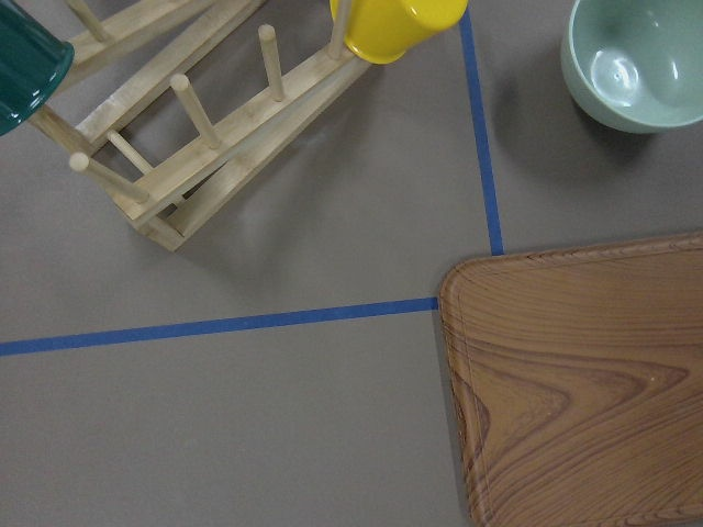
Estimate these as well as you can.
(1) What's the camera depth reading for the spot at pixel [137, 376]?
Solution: 38.4 cm
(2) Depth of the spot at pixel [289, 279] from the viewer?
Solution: 39.9 cm
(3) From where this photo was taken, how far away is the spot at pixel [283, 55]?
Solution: 42.7 cm
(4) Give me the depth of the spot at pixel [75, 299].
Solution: 39.0 cm
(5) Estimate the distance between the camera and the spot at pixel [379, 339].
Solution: 39.5 cm
